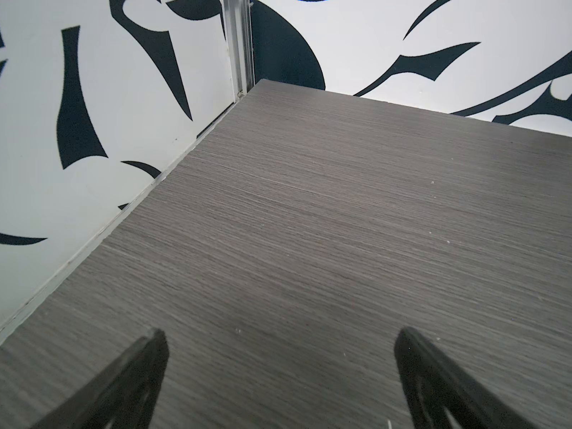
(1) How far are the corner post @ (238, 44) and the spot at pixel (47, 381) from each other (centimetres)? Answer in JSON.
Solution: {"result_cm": 46.2}
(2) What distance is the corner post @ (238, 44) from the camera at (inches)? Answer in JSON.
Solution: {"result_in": 16.0}
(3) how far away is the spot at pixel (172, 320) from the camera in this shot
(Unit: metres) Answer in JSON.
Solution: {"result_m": 0.163}
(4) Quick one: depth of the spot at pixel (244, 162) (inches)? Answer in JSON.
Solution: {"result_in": 11.1}
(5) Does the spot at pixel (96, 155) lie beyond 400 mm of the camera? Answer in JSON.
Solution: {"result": false}
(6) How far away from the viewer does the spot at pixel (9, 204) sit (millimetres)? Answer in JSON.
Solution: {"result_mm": 196}
